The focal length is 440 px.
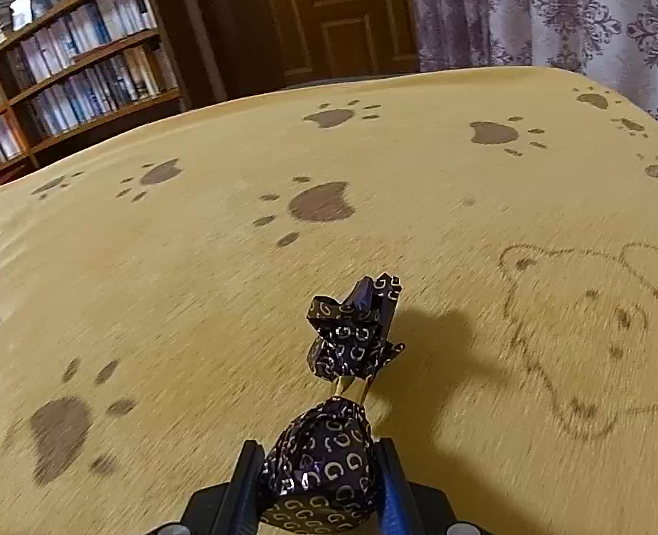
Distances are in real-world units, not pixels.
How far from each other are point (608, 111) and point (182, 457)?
1.313ft

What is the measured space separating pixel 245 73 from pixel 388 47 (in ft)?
1.846

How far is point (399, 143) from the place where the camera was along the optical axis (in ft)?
0.963

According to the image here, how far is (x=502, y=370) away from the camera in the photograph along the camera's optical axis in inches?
5.64

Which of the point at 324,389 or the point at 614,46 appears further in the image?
the point at 614,46

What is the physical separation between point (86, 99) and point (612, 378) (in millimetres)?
1912

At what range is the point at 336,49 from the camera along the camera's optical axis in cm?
153.9

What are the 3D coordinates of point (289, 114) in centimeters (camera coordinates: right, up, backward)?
(-3.5, 14.2, -38.4)

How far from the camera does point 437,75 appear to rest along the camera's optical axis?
0.392 m

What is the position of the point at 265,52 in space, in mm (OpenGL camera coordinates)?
(-237, 853, -1563)

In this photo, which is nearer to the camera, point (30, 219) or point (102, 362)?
point (102, 362)

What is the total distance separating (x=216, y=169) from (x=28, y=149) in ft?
6.012

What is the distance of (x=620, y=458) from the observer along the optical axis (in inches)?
4.22

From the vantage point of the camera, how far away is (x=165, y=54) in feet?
4.493

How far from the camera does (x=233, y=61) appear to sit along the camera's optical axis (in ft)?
5.216

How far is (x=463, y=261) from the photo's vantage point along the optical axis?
0.625ft

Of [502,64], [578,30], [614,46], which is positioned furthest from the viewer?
[502,64]

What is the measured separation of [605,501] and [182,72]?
5.504ft

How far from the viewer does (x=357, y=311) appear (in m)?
0.139

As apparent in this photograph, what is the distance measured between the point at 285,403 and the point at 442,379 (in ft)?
0.185

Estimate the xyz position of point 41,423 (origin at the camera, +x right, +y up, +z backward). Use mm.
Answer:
(-133, -67, -160)

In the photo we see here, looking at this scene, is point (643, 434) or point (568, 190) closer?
point (643, 434)

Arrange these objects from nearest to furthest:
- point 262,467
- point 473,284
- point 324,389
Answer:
point 262,467
point 324,389
point 473,284
